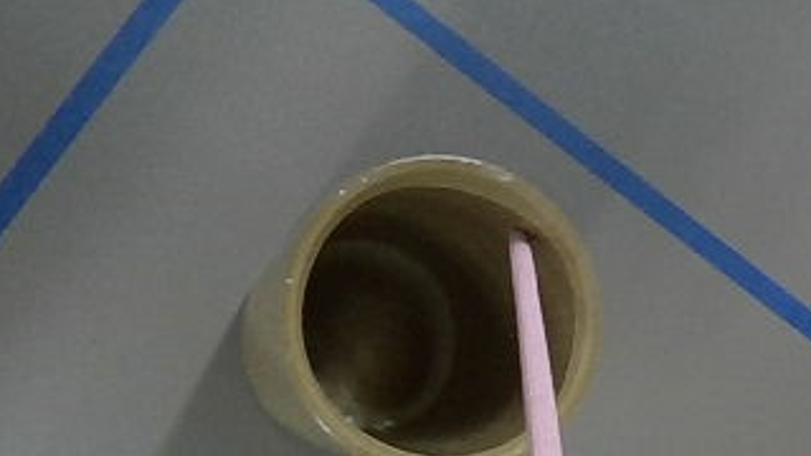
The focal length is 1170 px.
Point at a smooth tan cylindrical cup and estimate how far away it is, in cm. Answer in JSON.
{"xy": [376, 335], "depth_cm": 40.9}
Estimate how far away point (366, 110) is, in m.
0.417
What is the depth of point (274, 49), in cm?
40.9
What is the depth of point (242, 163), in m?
0.405
